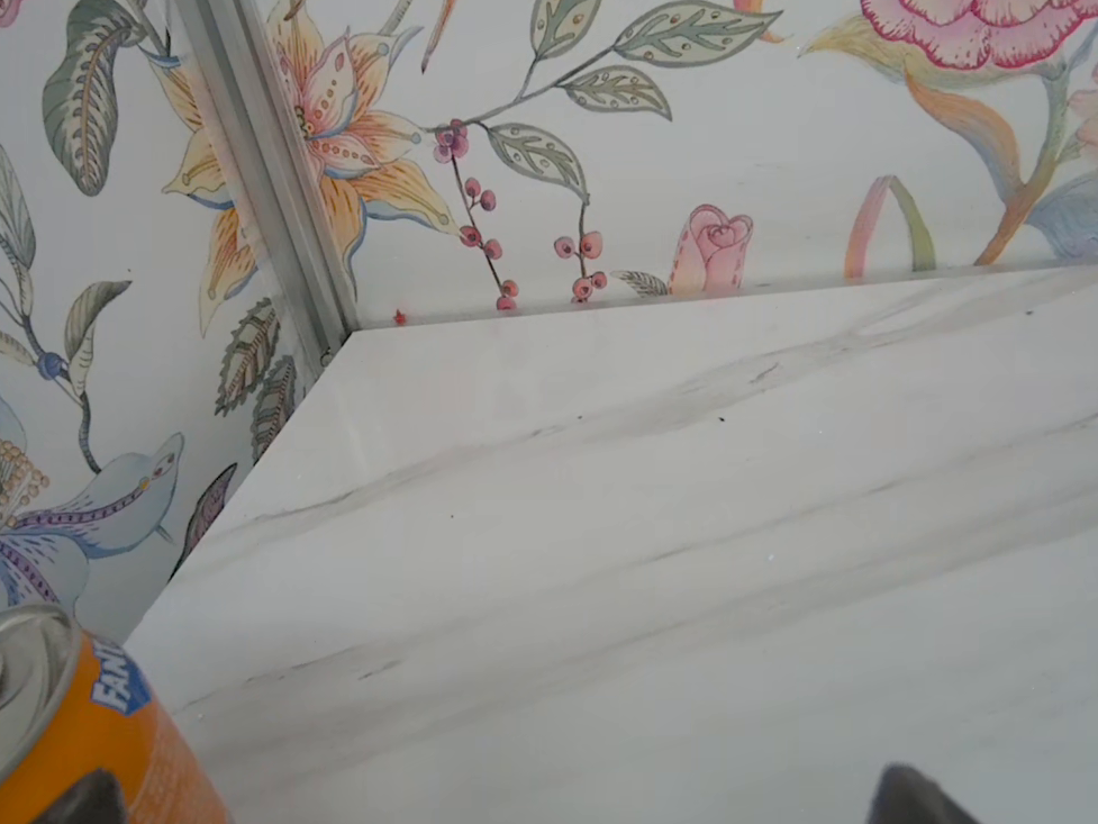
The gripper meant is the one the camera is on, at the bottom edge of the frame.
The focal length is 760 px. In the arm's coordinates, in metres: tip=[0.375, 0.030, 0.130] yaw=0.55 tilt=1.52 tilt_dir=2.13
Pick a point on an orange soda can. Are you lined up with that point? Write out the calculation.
Orange soda can: pixel (12, 705)
Spot straight below the gripper: below the picture
Gap right in the picture ≈ -0.094 m
Gap up in the picture ≈ 0.039 m
Picture right, in the arm's axes = (cos(yaw), sin(yaw)) = (cos(0.55), sin(0.55)) = (0.853, 0.523)
Picture up, in the arm's axes = (-sin(yaw), cos(yaw)) = (-0.523, 0.853)
Move = gap right × picture right + gap up × picture up = -0.094 × (0.853, 0.523) + 0.039 × (-0.523, 0.853) = (-0.101, -0.016) m
Goal = tip + move = (0.375, 0.030) + (-0.101, -0.016) = (0.274, 0.014) m
Length of the move = √((-0.101)² + (-0.016)²) = 0.102 m
Lined up (within 0.02 m)? 0.102 ≥ 0.02, so no
